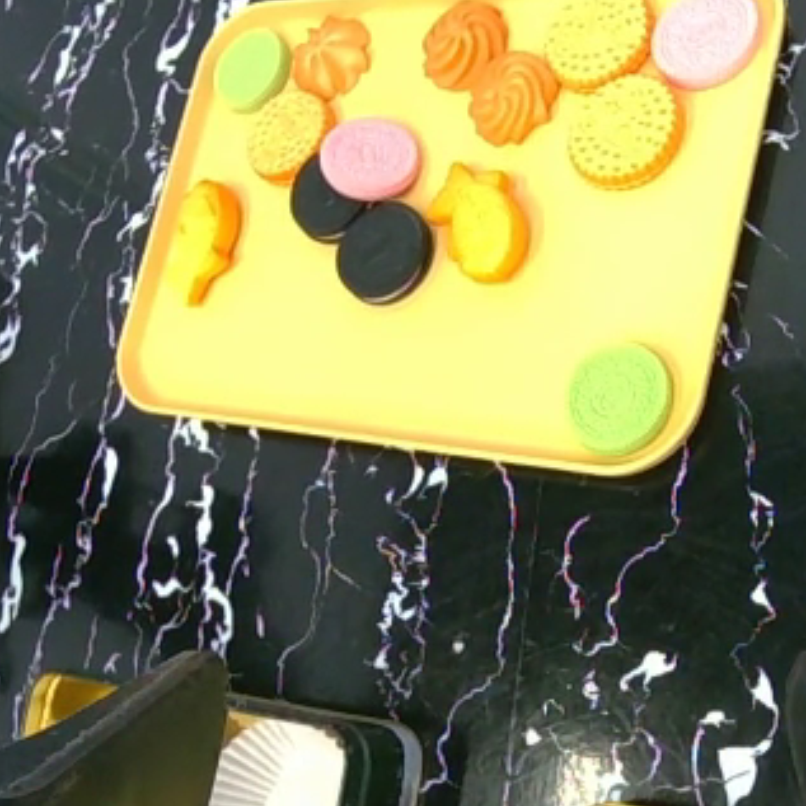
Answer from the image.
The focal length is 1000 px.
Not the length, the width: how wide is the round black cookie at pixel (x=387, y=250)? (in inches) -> 1.8
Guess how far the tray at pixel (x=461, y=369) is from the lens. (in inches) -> 16.9
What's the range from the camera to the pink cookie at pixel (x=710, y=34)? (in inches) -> 15.7
